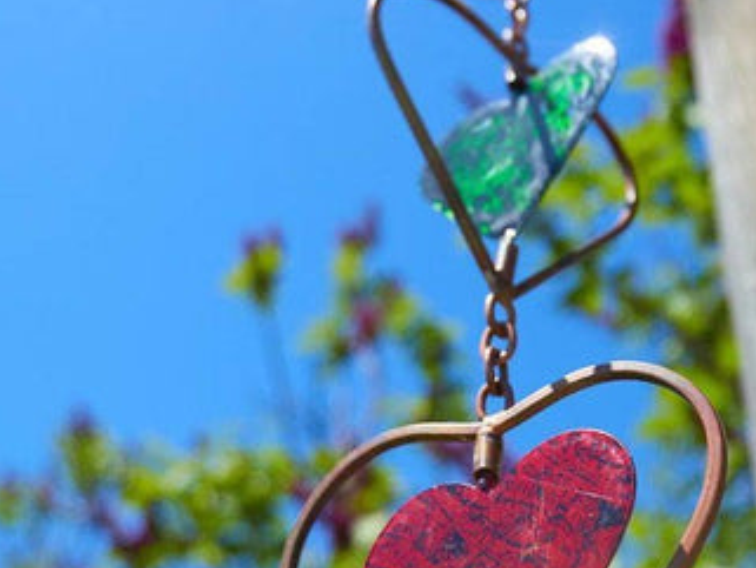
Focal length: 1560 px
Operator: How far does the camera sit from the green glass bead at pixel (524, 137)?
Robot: 463 millimetres
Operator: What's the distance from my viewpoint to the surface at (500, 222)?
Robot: 444 millimetres
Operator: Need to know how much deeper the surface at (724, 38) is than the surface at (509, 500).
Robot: 386 millimetres
